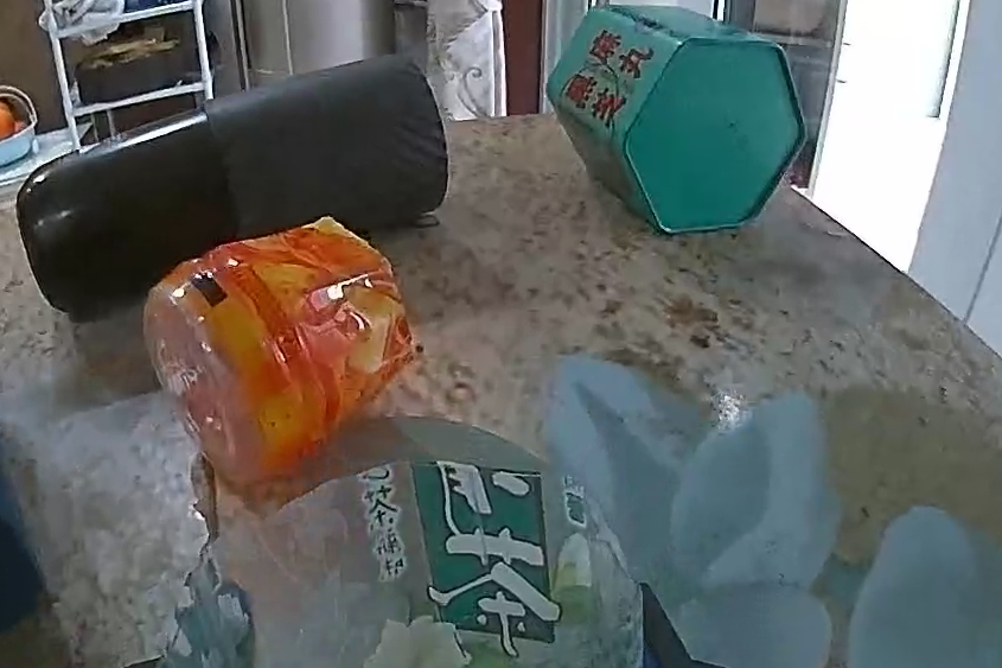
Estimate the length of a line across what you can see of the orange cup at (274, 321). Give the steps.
Real size ≈ 6.0 cm
Edge pixels: (228, 243), (339, 431)
Size in the image = √((339 - 228)² + (431 - 243)²) = 218 px
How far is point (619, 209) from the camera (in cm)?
35.8
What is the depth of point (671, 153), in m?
0.306
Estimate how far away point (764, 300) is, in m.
0.292
